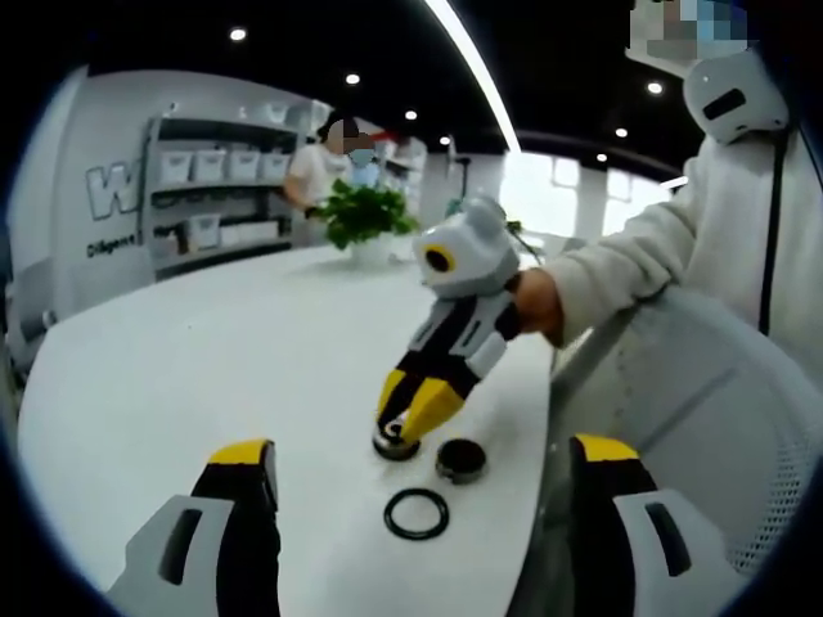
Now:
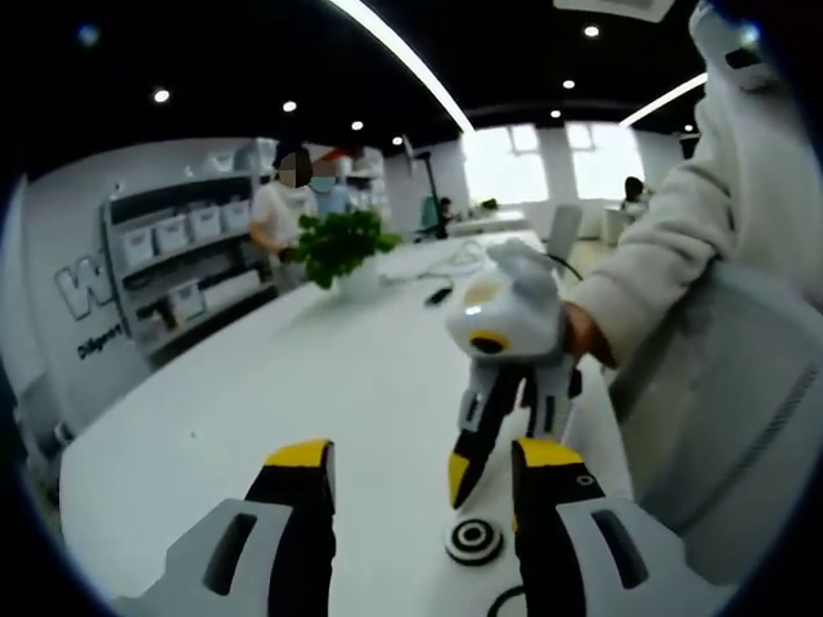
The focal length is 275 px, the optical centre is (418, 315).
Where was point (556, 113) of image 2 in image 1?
[602, 157]
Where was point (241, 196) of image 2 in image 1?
[283, 149]
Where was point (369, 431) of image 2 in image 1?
[343, 353]
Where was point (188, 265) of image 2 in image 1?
[214, 200]
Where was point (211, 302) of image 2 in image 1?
[227, 240]
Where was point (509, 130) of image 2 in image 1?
[554, 161]
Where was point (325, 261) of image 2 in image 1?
[348, 225]
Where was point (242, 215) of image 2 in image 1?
[280, 167]
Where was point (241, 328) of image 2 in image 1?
[252, 265]
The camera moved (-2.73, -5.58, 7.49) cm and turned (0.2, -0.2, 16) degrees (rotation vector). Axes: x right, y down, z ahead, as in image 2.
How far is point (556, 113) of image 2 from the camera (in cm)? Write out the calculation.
Same point in image 1: (602, 157)
Lens distortion: too large to triangulate
Depth ≈ 339.0 cm
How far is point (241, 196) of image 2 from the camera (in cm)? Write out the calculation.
Same point in image 1: (283, 149)
Lens distortion: too large to triangulate
Depth ≈ 216.4 cm
